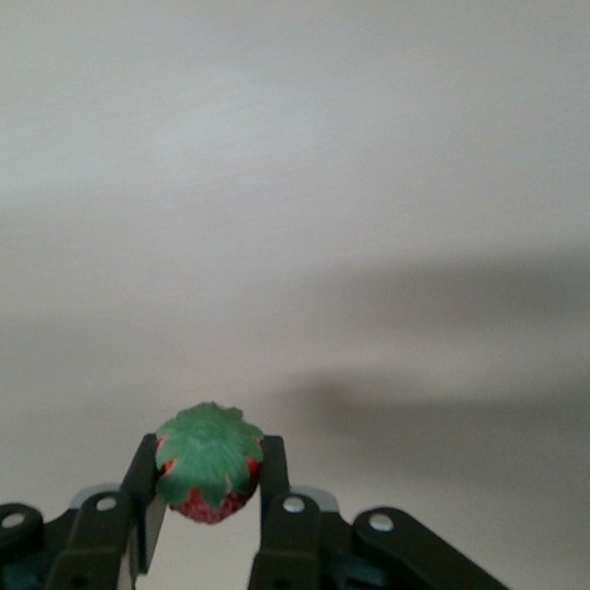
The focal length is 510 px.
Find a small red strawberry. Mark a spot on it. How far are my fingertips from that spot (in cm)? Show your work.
Where the fingertips would meet: at (215, 465), depth ≈ 16.4 cm
Small red strawberry: at (209, 455), depth ≈ 13.3 cm
Ahead = object depth - fingertip depth = 13.3 - 16.4 = -3.1 cm
Right of the fingertips ≈ 0.0 cm
Down from the fingertips ≈ -1.4 cm
Distance = √(ahead² + right² + down²) = √((-3.1)² + 0.0² + (-1.4)²) = 3.4 cm
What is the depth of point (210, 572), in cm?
25.7
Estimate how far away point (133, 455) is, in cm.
25.9
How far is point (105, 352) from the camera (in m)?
0.25
